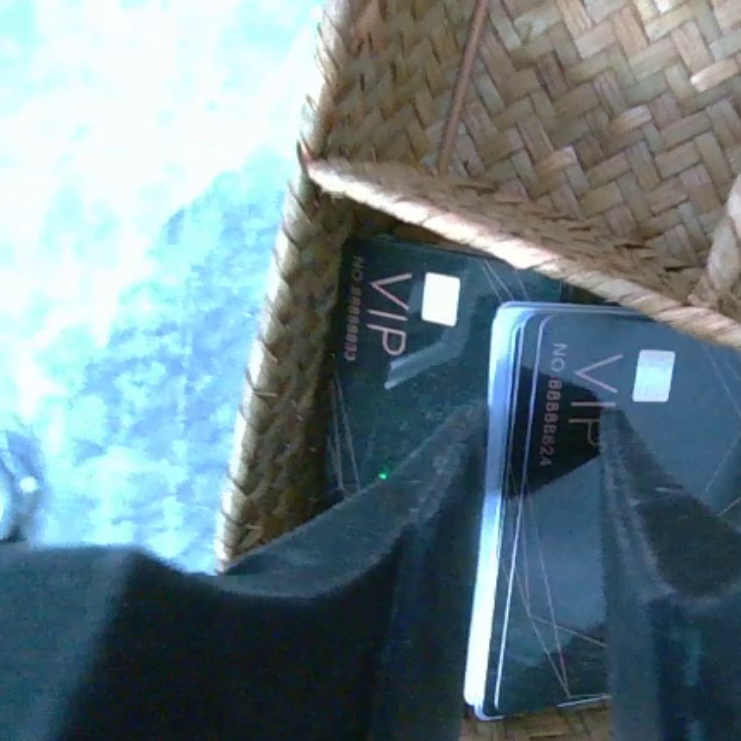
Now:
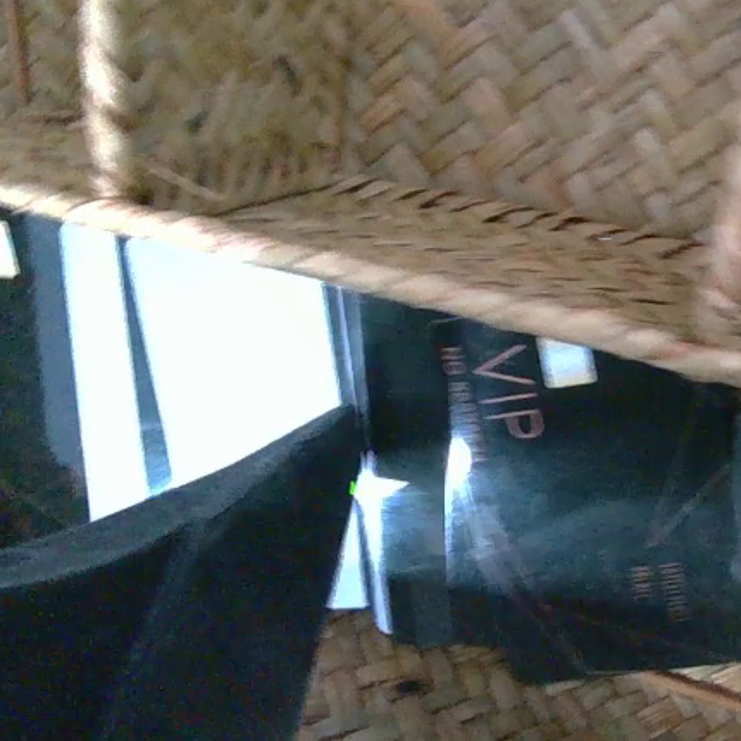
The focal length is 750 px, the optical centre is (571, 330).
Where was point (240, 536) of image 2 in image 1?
on the gripper
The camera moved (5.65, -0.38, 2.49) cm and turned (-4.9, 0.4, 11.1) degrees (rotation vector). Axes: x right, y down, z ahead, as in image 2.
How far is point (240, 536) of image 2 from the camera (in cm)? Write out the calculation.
Same point in image 1: it moves with the camera, so can't triangulate
Depth ≈ 8.9 cm
